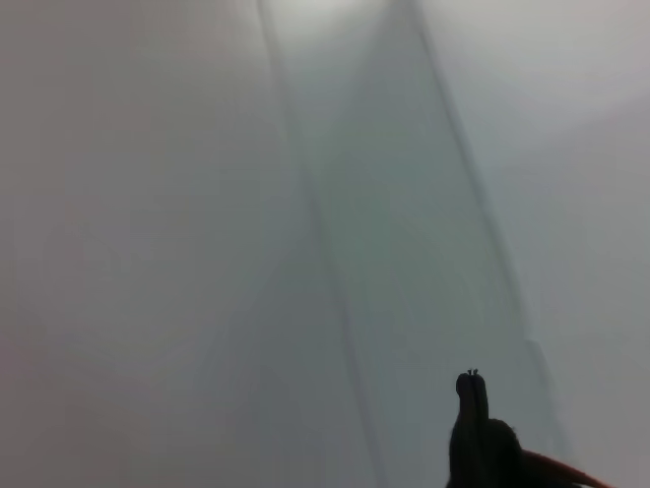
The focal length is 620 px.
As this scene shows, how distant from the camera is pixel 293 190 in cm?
83.7

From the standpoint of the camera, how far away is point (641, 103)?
0.922 metres

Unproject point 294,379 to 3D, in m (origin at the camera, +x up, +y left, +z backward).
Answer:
(-0.148, 0.027, -0.690)

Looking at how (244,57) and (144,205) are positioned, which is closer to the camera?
(144,205)

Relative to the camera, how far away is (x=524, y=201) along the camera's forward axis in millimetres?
1013

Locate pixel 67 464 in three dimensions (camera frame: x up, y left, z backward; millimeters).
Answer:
(-195, 225, -561)

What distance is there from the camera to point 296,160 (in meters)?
0.864

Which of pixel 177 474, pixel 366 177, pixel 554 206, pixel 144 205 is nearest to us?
pixel 177 474

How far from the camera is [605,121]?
3.118ft

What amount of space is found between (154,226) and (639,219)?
0.675 meters

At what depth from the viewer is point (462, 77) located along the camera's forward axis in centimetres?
109.6

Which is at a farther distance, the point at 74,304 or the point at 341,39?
the point at 341,39

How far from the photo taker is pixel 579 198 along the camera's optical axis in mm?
957

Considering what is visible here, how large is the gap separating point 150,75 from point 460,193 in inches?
19.68

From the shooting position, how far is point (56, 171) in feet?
2.223

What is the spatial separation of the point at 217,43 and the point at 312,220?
0.999ft

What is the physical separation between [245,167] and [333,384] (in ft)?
1.019

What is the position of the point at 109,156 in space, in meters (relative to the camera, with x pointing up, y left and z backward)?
(0.106, 0.243, -0.725)

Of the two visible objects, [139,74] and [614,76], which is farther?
[614,76]

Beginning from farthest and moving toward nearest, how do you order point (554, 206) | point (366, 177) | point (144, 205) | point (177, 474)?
point (554, 206) → point (366, 177) → point (144, 205) → point (177, 474)

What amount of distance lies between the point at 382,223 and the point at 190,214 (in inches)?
10.12

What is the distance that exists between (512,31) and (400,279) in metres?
0.529

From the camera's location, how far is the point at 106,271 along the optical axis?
0.659 metres
